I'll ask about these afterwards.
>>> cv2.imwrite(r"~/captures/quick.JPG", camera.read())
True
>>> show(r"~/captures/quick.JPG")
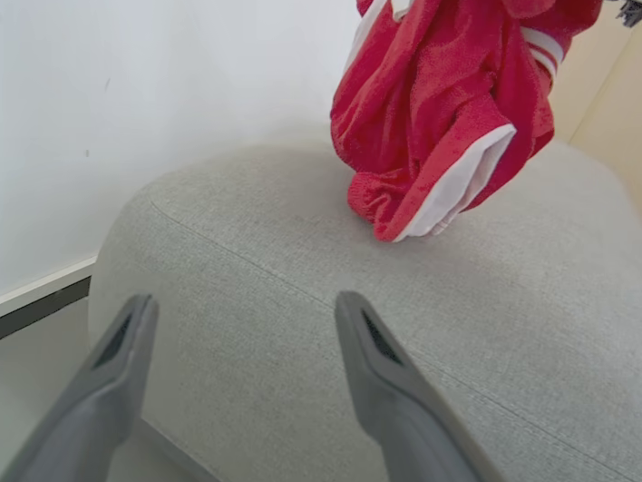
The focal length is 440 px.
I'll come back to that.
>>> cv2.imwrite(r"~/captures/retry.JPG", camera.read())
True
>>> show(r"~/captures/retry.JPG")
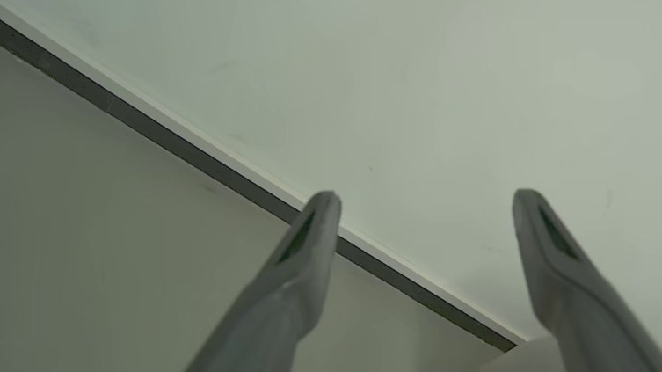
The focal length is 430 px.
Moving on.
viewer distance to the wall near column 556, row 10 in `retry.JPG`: 52.9 cm.
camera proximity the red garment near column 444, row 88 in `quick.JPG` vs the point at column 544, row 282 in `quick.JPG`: The red garment near column 444, row 88 in `quick.JPG`.
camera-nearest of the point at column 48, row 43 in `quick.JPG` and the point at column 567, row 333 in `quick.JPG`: The point at column 567, row 333 in `quick.JPG`.
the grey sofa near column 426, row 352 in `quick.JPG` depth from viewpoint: 32.8 cm.
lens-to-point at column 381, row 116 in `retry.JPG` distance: 67.2 cm.
